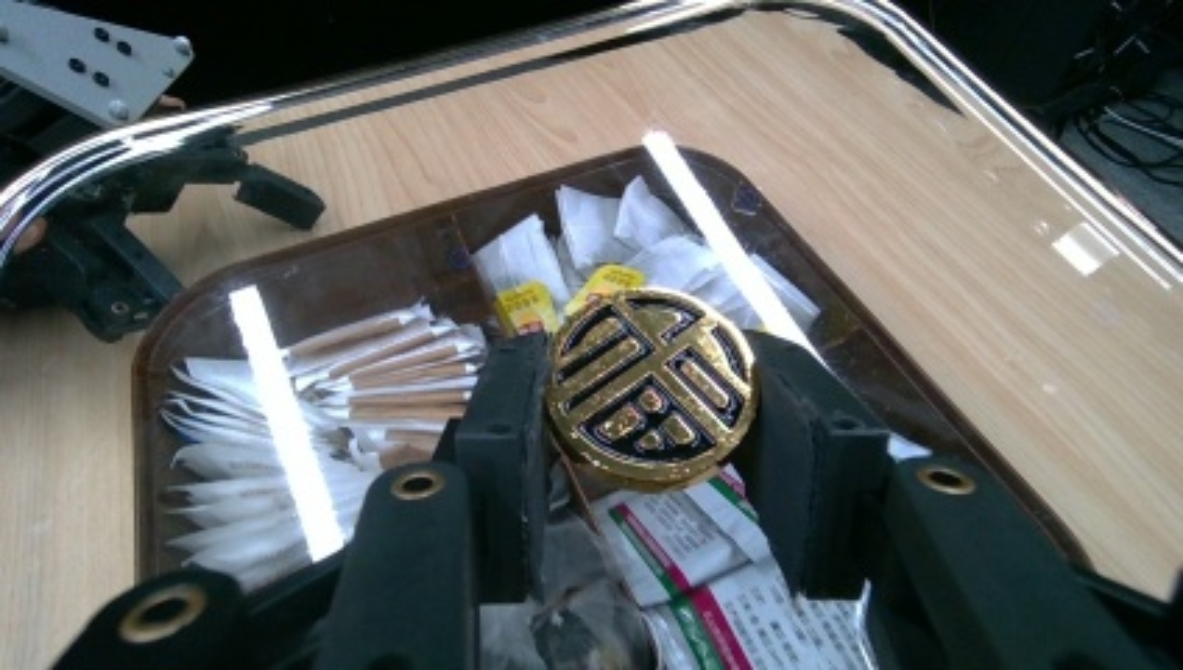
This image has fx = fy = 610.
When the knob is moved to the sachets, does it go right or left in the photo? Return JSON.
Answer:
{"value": "left"}
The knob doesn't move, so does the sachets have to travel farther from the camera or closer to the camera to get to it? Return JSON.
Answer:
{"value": "closer"}
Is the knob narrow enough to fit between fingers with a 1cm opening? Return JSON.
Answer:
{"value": false}
